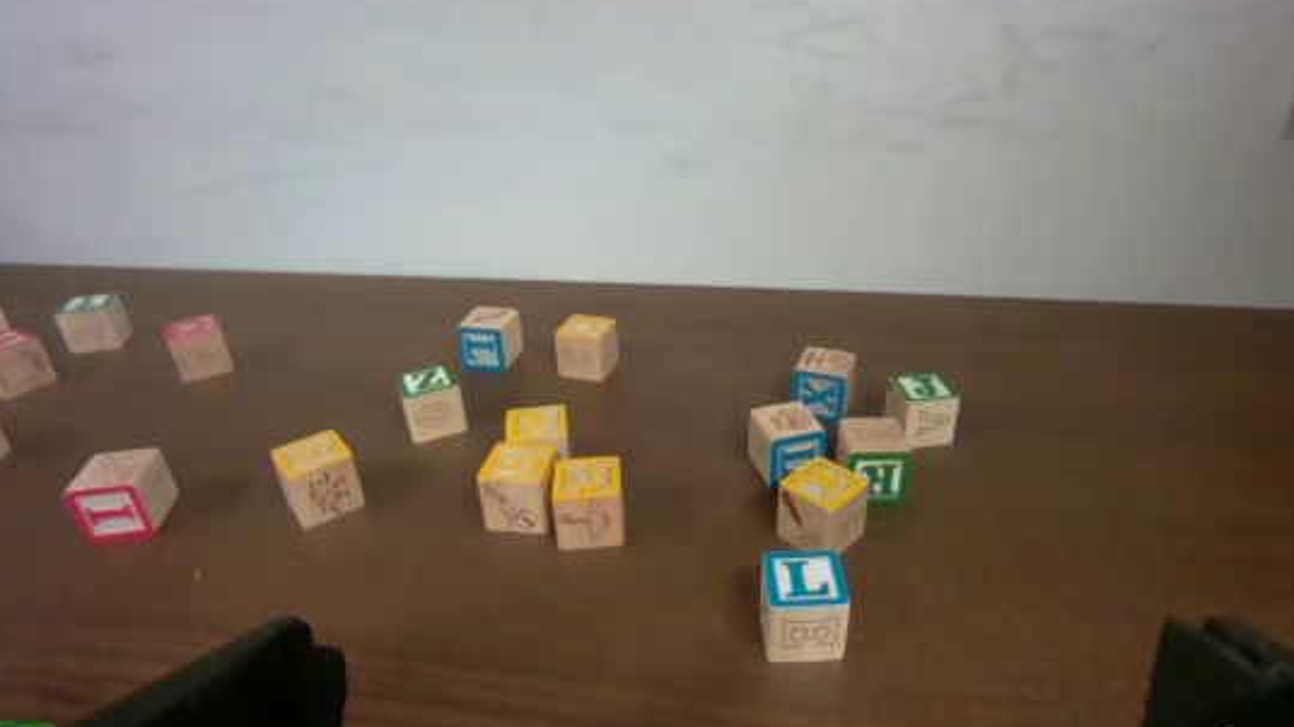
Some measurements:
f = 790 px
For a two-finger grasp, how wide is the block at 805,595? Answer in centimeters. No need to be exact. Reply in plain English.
The estimated width of the block at 805,595 is 3cm.

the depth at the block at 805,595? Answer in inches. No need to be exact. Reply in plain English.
The camera is separated from the block at 805,595 by 12in.

